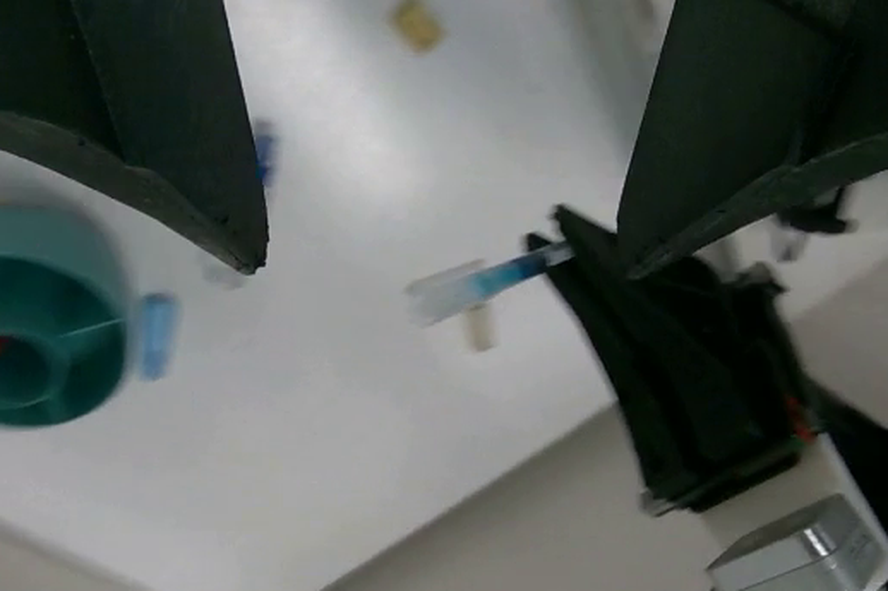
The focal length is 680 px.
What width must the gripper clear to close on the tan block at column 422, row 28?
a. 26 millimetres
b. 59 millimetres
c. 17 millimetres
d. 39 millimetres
d
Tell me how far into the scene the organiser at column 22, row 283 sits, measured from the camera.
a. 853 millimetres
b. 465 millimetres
b
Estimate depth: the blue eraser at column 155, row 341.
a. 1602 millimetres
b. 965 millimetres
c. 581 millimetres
c
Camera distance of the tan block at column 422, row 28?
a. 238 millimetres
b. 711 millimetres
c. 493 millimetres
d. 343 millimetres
c
